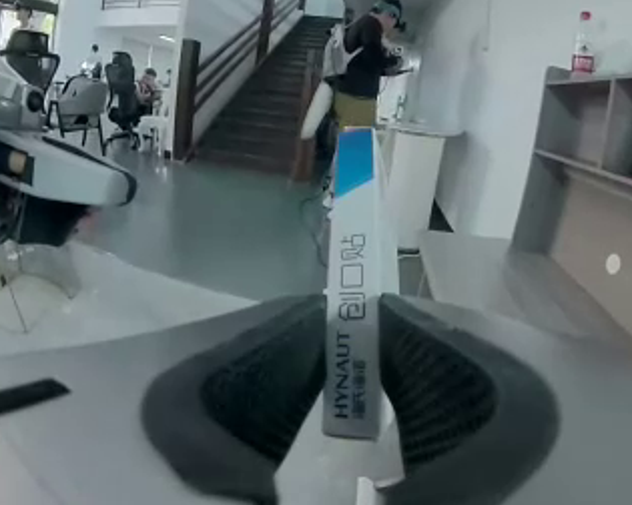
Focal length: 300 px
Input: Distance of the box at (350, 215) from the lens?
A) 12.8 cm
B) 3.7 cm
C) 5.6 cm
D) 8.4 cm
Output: A)
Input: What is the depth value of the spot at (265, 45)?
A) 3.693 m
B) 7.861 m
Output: A)
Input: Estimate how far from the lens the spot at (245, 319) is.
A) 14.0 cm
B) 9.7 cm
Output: B)
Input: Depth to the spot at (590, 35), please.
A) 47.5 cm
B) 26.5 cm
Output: A)
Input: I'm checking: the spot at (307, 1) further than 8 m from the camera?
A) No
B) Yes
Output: A)
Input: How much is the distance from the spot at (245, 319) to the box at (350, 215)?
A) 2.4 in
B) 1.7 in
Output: A)
